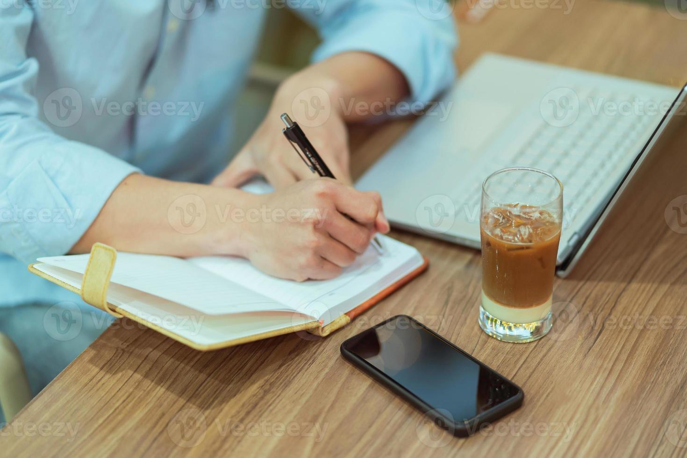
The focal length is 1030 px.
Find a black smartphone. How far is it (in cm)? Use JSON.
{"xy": [432, 374], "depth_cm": 75.8}
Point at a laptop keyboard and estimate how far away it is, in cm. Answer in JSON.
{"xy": [567, 153], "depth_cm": 97.8}
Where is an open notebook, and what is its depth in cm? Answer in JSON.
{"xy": [232, 293], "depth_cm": 79.3}
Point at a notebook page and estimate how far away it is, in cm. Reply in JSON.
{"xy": [185, 315], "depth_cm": 75.5}
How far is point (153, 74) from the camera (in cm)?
104.5
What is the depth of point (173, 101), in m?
1.104
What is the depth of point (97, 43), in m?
0.966
